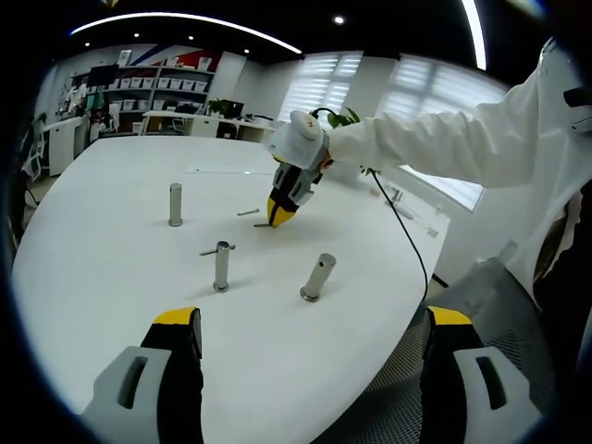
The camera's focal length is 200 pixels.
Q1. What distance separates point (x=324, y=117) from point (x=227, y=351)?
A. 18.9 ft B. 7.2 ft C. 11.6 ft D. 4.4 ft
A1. C

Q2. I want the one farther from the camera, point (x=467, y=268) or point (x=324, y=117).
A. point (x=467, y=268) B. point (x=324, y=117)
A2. B

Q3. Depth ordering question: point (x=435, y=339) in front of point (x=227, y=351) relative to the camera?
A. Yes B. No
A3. A

